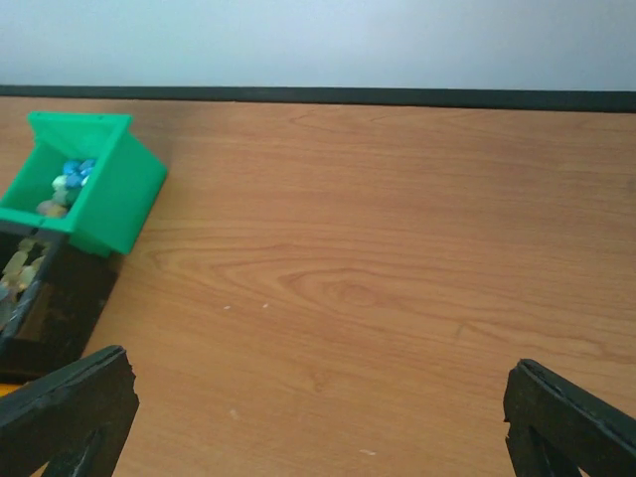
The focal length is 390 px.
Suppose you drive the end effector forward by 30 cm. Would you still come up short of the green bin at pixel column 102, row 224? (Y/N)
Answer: N
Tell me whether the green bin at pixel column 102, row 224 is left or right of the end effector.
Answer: I'd say left.
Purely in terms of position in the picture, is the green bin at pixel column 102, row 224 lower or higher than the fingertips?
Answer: In the picture, the green bin at pixel column 102, row 224 appears higher than the fingertips.
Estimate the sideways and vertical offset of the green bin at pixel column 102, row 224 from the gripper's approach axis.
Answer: It's 20.0 cm left and 6.8 cm down in the gripper's frame.
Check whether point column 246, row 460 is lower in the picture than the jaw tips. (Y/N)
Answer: Y.
